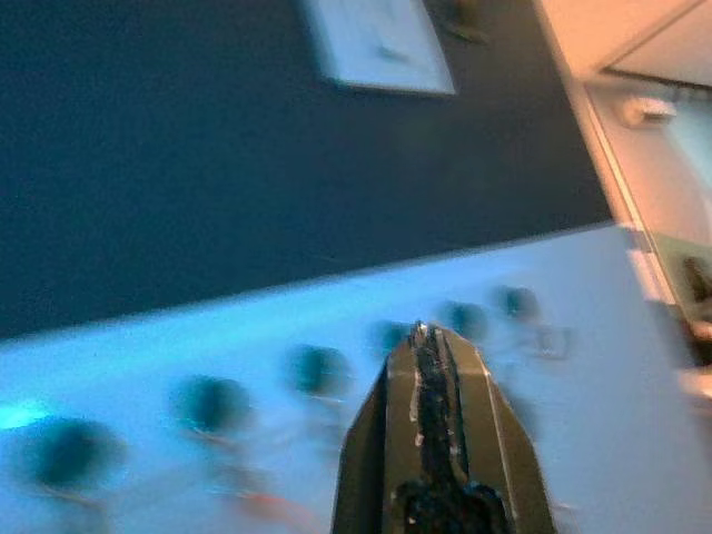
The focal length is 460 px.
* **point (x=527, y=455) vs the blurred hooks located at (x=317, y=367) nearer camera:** point (x=527, y=455)
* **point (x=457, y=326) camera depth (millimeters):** 257
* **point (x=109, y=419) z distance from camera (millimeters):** 159
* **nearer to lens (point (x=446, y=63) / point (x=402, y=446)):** point (x=402, y=446)
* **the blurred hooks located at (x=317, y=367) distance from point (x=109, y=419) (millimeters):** 83
